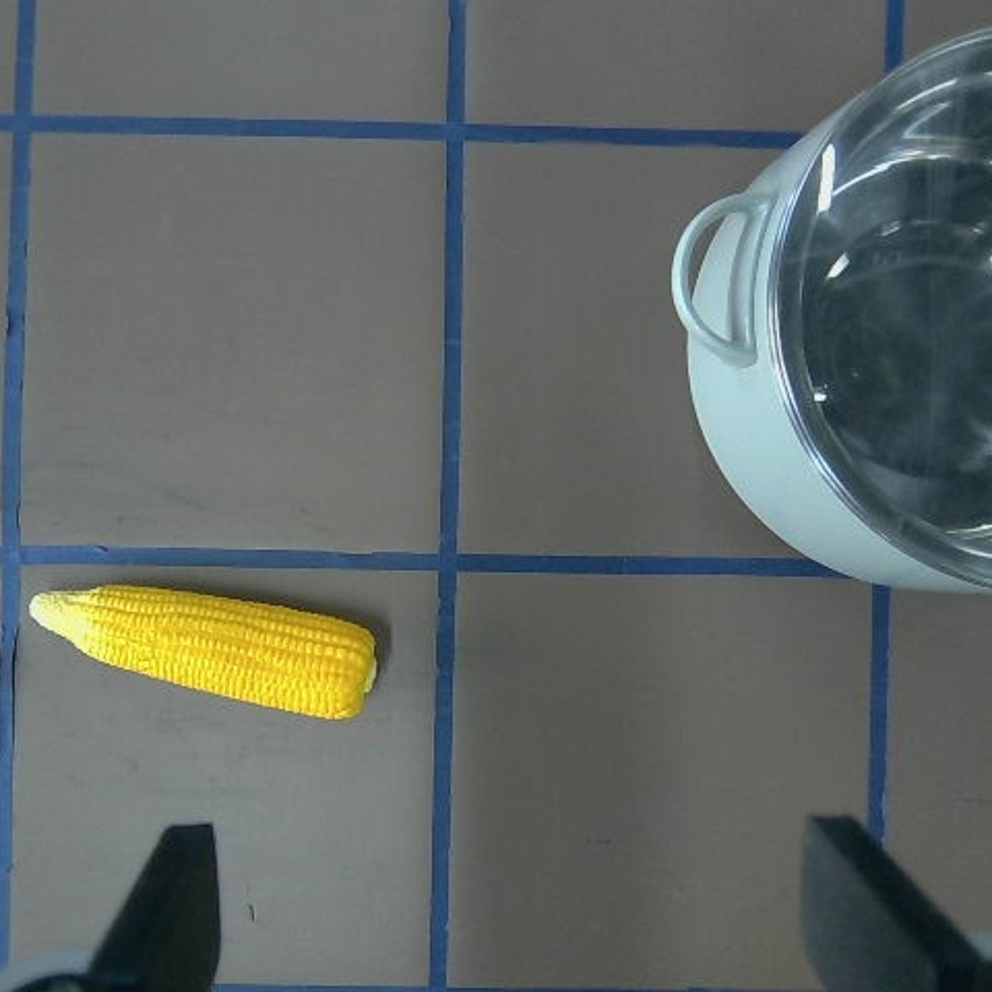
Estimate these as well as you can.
<question>pointing at the lid: required horizontal and vertical move
I need it in centimetres.</question>
<answer>23.7 centimetres to the right and 14.9 centimetres up to line up with the lid.</answer>
<question>How much does the wrist need to advance for the fingertips to be even with the lid, in centimetres?</question>
<answer>33.1 centimetres more.</answer>
